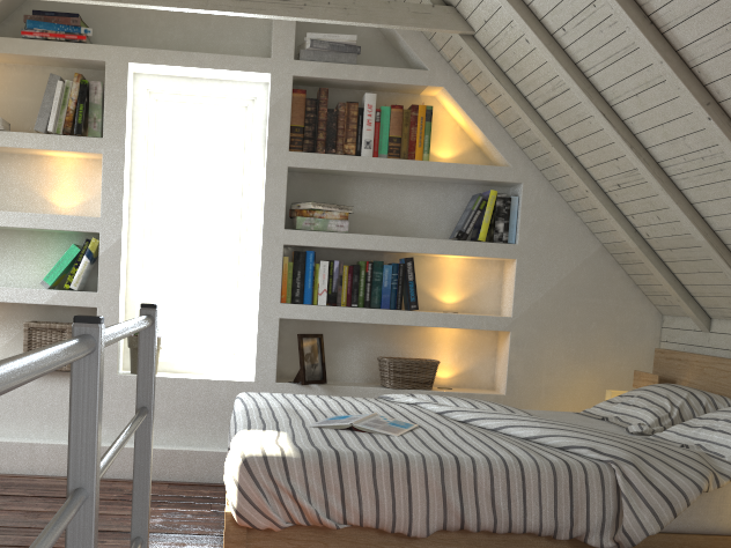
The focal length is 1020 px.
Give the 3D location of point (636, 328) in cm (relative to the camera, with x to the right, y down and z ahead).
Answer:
(122, 25, 467)

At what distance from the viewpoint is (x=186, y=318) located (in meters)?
4.78

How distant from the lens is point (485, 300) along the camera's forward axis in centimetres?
479

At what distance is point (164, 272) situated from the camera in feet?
15.7

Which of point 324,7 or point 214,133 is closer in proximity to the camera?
point 324,7

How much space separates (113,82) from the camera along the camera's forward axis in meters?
4.40

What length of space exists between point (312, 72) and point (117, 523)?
2106 millimetres

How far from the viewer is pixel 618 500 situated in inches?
106

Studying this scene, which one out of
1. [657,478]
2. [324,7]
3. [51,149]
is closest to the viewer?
[657,478]

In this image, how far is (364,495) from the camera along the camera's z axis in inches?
103

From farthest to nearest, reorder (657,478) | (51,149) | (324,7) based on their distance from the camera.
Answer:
1. (51,149)
2. (324,7)
3. (657,478)

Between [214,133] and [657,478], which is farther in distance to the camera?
[214,133]

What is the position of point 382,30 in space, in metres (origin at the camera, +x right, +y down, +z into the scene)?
(0.07, -1.07, 4.70)

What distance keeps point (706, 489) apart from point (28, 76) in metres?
3.35

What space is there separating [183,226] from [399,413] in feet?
5.90

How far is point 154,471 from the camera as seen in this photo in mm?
4322

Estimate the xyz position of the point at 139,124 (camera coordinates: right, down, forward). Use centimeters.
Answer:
(-101, -66, 461)

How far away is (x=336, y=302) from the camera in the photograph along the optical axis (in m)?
4.54

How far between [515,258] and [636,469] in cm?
200

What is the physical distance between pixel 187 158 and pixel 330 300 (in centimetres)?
96

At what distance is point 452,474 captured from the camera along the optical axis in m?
2.66

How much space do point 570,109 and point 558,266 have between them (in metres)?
0.98

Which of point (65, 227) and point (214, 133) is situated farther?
point (214, 133)
